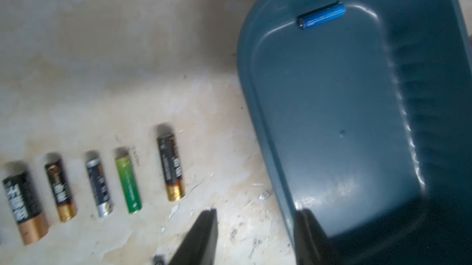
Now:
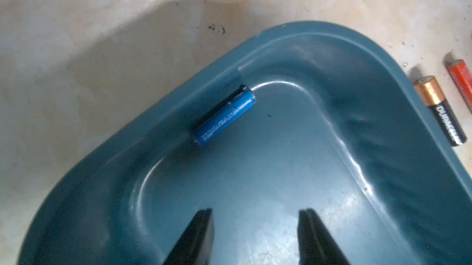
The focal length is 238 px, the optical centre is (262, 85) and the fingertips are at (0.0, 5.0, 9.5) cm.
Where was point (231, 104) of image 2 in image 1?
[330, 9]
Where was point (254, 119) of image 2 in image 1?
[338, 28]
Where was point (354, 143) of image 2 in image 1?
[399, 66]
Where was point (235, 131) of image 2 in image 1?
[324, 32]
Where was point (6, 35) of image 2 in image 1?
out of view
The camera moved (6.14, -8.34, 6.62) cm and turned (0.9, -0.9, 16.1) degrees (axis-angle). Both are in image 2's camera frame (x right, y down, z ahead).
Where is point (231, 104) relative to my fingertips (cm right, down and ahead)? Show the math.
Match in image 1: (330, 9)
Lens distortion: small, but non-square pixels can throw off triangulation
Depth by eye ~ 14.1 cm
Right of the camera = (x - centre x) * depth / focal length = (231 - 262) * 14.1 / 238 = -1.8 cm
Down from the camera = (y - centre y) * depth / focal length = (104 - 85) * 14.1 / 238 = 1.1 cm
From the fingertips = (right, down, depth) - fingertips = (-1.8, 1.1, 14.1) - (0.0, 5.0, 9.5) = (-1.8, -3.9, 4.6) cm
Would closing now pinch that exact spot? no
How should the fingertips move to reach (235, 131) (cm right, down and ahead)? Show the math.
Match in image 1: (324, 32)
Lens distortion: small
Corrected for the turn = (324, 32) rotated by (-0.9, 0.9, -16.1) degrees = (311, 20)
Shift in y = 20 - 131 = -111 px
Pixels from centre = 20 - 85 = -65 px
Depth = (focal length * move down - pixels from centre * move ahead) / shift = (238 * (-8.34) - (-65) * 6.62) / (-111) = (-1984.92 - (-430.3)) / (-111) = -1554.62 / (-111) = 14.0 cm
Right of the camera ~ -1.6 cm
Down from the camera ~ 2.5 cm
From the fingertips = (right, down, depth) - fingertips = (-1.6, 2.5, 14.0) - (0.0, 5.0, 9.5) = (-1.6, -2.5, 4.5) cm
Would closing now pinch that exact spot? no
